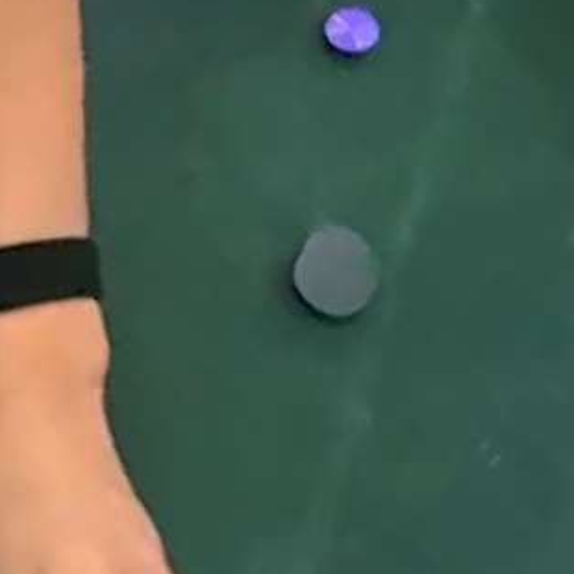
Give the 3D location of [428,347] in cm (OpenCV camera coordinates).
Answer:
(6.4, 2.7, 49.8)

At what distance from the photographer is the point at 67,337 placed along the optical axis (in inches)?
14.17

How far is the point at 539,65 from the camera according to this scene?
1.841 feet

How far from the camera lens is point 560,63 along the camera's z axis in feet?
1.84

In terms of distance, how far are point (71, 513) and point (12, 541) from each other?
0.02 m

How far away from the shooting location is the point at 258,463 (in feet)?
1.55

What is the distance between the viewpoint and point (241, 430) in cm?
48.9

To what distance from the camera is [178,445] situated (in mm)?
484

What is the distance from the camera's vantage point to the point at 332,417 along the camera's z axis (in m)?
0.48

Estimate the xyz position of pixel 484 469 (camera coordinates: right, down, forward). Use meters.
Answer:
(0.082, 0.075, 0.462)

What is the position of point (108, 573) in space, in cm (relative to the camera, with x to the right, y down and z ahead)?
(-5.0, 8.0, 32.4)

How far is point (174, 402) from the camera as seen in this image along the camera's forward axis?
500mm

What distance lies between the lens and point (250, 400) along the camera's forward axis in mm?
496
